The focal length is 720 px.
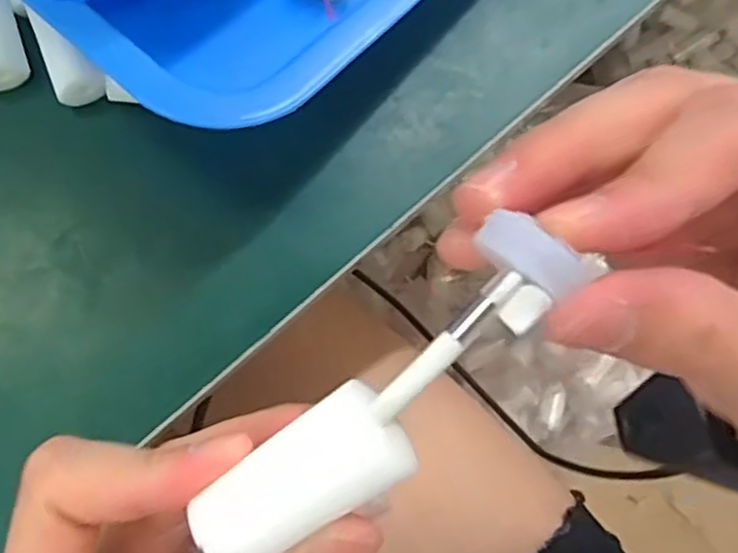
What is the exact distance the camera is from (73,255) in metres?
0.236

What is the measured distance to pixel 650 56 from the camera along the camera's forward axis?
92.1cm

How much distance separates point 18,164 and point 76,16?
0.068 m

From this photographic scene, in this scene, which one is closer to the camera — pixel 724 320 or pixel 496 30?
pixel 724 320

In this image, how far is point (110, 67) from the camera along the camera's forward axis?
0.626ft

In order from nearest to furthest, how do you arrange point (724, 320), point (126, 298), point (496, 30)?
point (724, 320)
point (126, 298)
point (496, 30)

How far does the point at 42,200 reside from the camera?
0.235 meters

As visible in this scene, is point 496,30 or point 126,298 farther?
point 496,30

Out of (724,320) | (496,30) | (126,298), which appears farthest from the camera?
(496,30)

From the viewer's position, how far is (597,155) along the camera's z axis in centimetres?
14.3

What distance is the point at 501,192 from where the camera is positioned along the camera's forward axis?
137 millimetres

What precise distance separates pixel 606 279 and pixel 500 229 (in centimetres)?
1.9

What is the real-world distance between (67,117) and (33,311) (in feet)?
0.232

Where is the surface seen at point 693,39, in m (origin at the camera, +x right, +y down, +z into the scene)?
(0.363, -0.278, 0.901)

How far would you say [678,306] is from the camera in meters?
0.137

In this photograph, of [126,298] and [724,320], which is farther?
[126,298]

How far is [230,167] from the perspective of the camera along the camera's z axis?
249 millimetres

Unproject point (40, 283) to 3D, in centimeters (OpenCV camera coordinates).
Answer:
(-11.5, 0.2, 23.5)

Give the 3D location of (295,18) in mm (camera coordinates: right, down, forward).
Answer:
(-26, -87, 237)

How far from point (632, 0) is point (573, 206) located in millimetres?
184

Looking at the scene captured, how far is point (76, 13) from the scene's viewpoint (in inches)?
7.63

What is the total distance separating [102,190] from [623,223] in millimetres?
175

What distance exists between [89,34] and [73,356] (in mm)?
108
